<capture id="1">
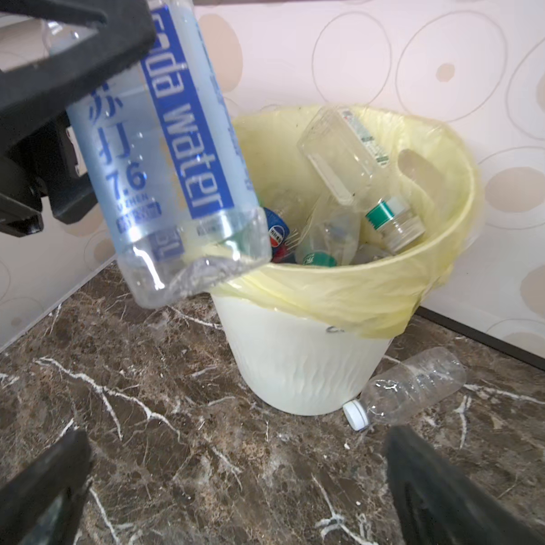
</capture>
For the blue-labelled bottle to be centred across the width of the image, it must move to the right.
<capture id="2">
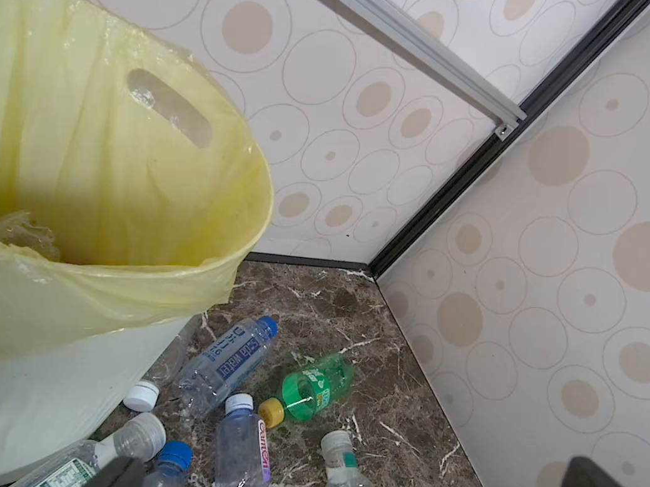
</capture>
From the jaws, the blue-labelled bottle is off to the left as seen in the photo.
